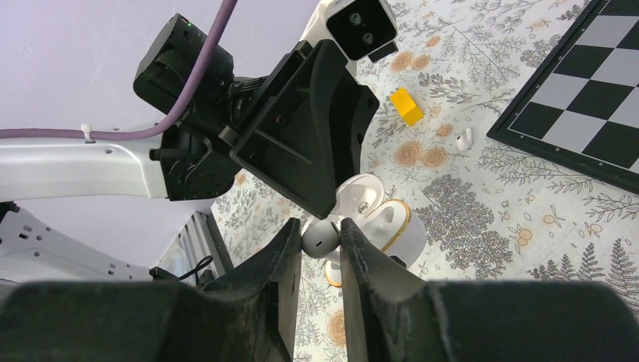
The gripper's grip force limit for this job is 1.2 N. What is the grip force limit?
The grip force limit is 1.2 N.
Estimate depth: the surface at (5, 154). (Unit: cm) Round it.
The surface at (5, 154) sits about 26 cm away.
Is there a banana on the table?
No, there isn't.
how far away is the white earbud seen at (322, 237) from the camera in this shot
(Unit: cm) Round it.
The camera is 14 cm from the white earbud seen at (322, 237).
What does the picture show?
A robot arm's wrist camera looks down past dark gripper fingers at a shiny silver object, with white cup-like items and a second robot arm over a plant-patterned tablecloth.
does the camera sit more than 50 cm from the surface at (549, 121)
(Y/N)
N
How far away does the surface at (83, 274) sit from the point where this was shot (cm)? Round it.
Maybe 38 cm.
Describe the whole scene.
Two dark gripper fingers reach in from the bottom, with a shiny rounded silver object at their tips and white, gold-rimmed cup-like items just beyond. Another robot arm with a black gripper and a purple cable comes in from the left. The table has a cloth printed with plants, and on it are a yellow block, a small white object and part of a black-and-white checkered board.
